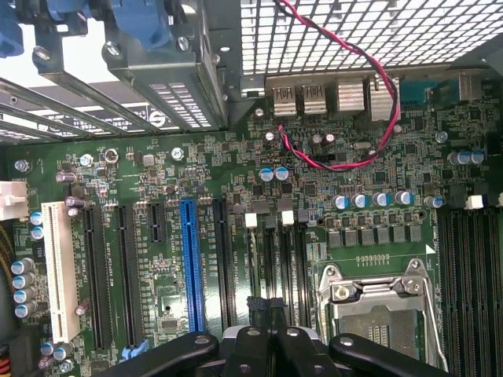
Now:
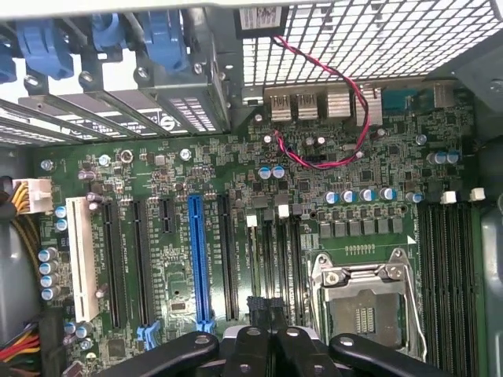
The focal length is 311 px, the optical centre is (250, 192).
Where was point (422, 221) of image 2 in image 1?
[442, 229]
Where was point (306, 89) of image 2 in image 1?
[313, 79]
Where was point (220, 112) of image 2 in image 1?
[215, 105]
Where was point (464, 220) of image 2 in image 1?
[490, 227]
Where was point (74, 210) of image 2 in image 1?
[51, 216]
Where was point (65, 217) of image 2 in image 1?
[41, 225]
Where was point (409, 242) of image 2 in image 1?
[428, 252]
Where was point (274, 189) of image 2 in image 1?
[277, 193]
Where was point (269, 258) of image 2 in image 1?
[272, 270]
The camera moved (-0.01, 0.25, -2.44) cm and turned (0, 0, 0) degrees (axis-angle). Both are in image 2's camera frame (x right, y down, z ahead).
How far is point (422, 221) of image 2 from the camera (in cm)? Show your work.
Match in image 1: (442, 229)
Lens distortion: small
With the camera's turn undone = (442, 229) rotated by (0, 0, 0) degrees = (442, 229)
Shift in x = 442 - 422 = 20 px
Pixels from centre = 442 - 250 = 192 px
Depth = (focal length × move right - pixels from centre × move ahead) / shift = (311 × (-0.01) - 192 × (-2.44)) / 20 = (-3.11 - (-468.48)) / 20 = 465.37 / 20 = 23.3 cm
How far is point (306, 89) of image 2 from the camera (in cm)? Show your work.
Match in image 1: (313, 79)
Lens distortion: small
With the camera's turn undone = (313, 79) rotated by (0, 0, 0) degrees = (313, 79)
Shift in y = 79 - 89 = -10 px
Pixels from centre = 79 - 192 = -113 px
Depth = (focal length × move down - pixels from centre × move ahead) / shift = (311 × 0.25 - (-113) × (-2.44)) / (-10) = (77.75 - 275.72) / (-10) = -197.97 / (-10) = 19.8 cm
